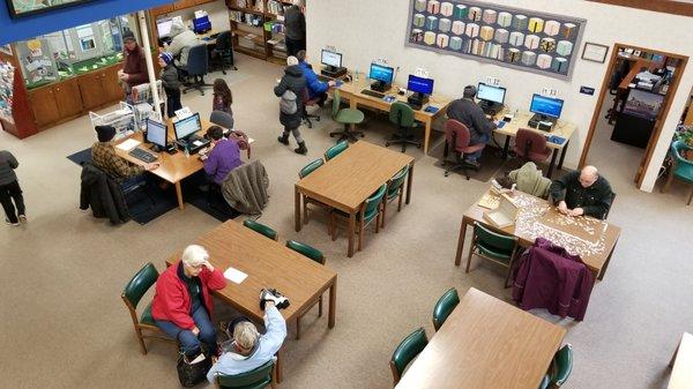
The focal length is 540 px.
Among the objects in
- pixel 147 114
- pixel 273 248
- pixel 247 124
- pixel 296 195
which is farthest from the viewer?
pixel 247 124

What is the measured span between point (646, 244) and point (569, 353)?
3.35 m

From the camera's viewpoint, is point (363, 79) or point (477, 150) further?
point (363, 79)

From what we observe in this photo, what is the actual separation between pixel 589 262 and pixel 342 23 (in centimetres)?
602

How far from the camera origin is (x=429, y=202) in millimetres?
7258

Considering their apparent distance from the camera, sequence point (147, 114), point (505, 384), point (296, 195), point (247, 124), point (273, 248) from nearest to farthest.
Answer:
point (505, 384) < point (273, 248) < point (296, 195) < point (147, 114) < point (247, 124)

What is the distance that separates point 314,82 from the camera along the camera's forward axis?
8758mm

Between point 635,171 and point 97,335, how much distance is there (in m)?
7.60

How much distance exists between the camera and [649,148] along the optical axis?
748 centimetres

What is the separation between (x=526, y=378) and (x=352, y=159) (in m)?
3.50

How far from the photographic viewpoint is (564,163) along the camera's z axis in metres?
8.16

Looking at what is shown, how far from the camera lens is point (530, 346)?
407 cm

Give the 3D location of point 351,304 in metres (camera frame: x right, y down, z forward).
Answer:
(0.05, 1.13, 5.54)

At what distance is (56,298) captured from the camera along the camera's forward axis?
5523 millimetres

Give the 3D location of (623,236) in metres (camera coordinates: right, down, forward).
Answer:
(3.45, 0.52, 6.73)

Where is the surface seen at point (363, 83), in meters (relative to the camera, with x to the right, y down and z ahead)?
(0.28, -1.87, 9.09)

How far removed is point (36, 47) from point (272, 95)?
3.89 metres

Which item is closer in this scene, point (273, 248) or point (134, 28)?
point (273, 248)

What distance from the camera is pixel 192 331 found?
4445mm

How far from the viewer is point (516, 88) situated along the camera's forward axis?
8.05 metres

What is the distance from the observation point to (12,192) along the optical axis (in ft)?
20.7

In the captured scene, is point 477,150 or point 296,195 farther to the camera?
point 477,150

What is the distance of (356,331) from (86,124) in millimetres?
6285
